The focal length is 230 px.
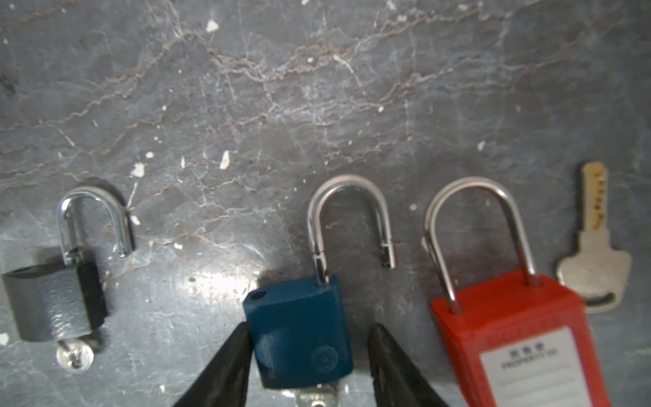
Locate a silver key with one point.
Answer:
[317,395]

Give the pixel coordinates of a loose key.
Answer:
(595,272)

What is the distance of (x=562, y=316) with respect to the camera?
0.227ft

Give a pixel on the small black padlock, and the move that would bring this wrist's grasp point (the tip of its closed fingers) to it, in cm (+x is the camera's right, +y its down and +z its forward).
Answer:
(53, 299), offset (-10.5, -1.4, -0.1)

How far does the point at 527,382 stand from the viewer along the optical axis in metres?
0.073

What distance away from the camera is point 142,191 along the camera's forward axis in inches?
3.74

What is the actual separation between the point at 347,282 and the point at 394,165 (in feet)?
0.156

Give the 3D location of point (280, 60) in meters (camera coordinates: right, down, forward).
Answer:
(-0.011, -0.049, 0.083)

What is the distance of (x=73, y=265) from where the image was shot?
0.314 feet

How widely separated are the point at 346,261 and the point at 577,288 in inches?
3.42

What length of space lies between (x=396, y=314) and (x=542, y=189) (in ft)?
0.228

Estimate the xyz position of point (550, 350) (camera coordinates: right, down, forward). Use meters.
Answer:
(0.074, 0.043, 0.071)

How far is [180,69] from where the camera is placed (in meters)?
0.086

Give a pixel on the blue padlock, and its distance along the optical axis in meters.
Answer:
(299, 331), 0.084 meters

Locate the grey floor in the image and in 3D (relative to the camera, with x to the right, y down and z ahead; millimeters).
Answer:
(317, 89), at (2, -40, 84)

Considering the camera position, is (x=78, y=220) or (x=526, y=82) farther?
(x=78, y=220)

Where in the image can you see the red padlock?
(511,334)

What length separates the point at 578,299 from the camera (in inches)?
2.69

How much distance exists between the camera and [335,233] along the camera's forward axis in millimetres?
91

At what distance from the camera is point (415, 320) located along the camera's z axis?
0.094 meters

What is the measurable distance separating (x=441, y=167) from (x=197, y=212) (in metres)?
0.097
